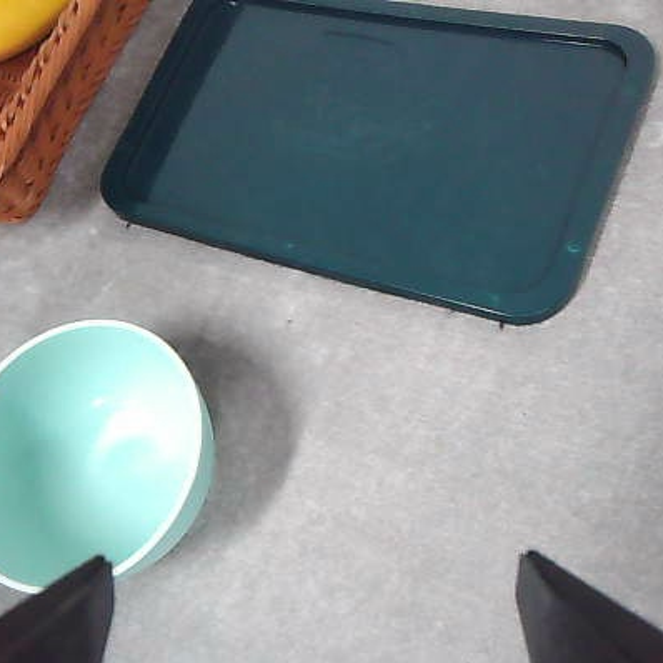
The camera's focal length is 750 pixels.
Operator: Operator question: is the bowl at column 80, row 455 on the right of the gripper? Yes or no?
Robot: No
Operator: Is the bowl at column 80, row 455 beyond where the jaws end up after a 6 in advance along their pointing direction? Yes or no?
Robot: Yes
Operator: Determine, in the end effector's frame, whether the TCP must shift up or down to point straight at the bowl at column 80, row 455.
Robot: Down
